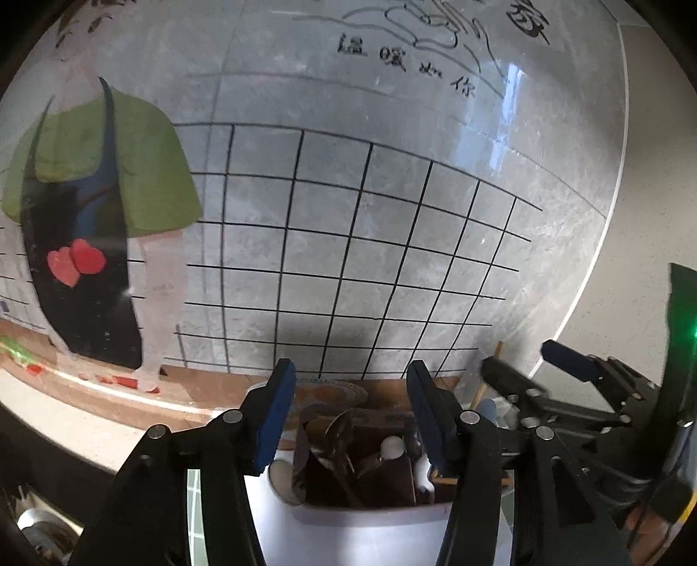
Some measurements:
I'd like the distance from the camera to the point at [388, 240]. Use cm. approx. 17.5 cm
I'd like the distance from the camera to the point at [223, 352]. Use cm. approx. 19.8 cm
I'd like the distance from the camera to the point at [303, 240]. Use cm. approx. 16.4 cm
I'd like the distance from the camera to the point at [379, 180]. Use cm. approx. 15.2 cm
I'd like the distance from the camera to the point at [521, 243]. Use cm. approx. 19.5 cm
